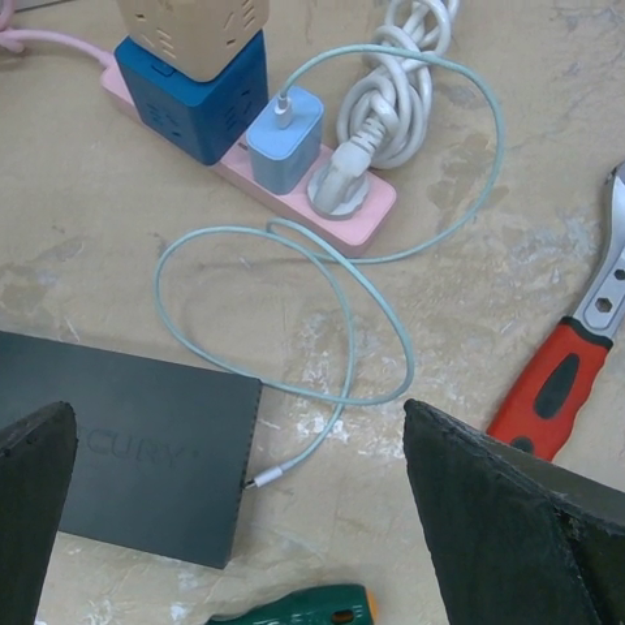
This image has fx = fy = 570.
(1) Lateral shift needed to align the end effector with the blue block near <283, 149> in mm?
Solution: 21 millimetres to the right
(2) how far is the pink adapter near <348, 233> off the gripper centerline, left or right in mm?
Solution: 60 millimetres to the right
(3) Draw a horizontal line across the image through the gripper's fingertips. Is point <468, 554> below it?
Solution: yes
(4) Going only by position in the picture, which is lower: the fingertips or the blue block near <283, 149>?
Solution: the fingertips
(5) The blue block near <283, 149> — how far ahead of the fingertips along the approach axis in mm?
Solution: roughly 180 millimetres
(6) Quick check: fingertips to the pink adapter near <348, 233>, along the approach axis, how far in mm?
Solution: roughly 172 millimetres
